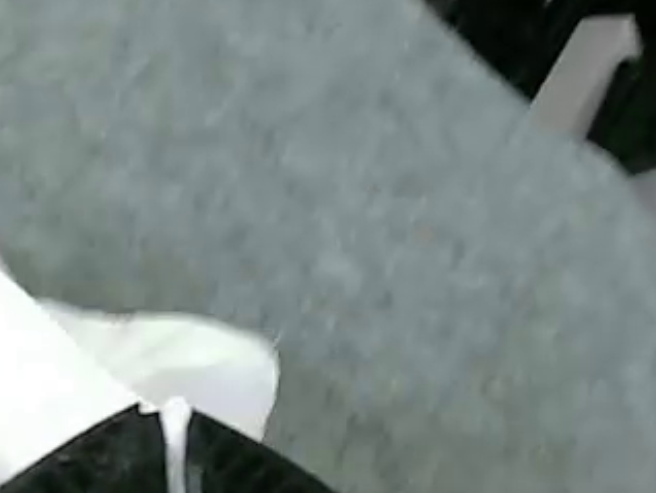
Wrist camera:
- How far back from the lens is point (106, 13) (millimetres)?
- 289 mm.
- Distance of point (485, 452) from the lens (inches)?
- 13.0 in.
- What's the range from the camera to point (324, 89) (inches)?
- 12.6 in.
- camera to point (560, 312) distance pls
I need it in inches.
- 13.9 in.
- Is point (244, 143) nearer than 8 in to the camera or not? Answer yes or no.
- No.
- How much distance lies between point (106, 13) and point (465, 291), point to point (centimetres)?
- 15.4 cm.
